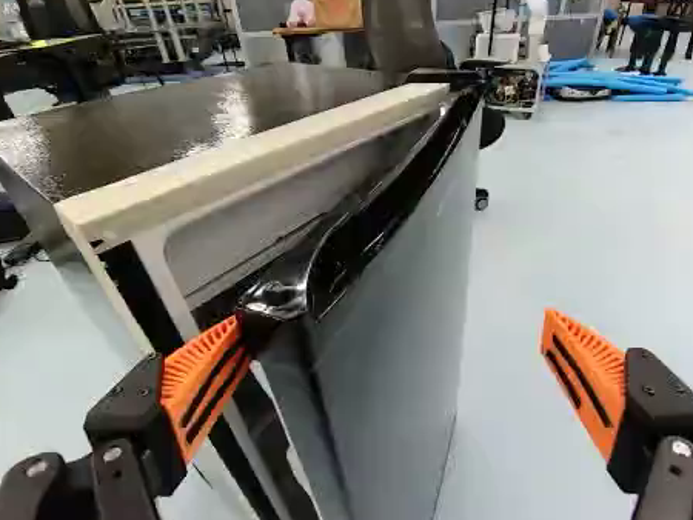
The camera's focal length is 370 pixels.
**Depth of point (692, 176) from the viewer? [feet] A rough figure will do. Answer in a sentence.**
The z-distance from the camera to point (692, 176) is 6 ft.

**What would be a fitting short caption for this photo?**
Gripper at a partly open appliance door

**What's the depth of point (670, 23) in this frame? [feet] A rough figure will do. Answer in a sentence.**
Point (670, 23) lies at roughly 10 ft from the camera.

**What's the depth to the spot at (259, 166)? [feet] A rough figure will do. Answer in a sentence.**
Relative to the camera, the spot at (259, 166) sits at a depth of 1 ft.

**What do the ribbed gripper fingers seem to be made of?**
Flexible plastic or rubber

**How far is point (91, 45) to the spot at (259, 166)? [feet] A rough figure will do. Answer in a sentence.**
As the crow flies, point (91, 45) to the spot at (259, 166) is 8 ft.

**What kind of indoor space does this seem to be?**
A workshop or lab

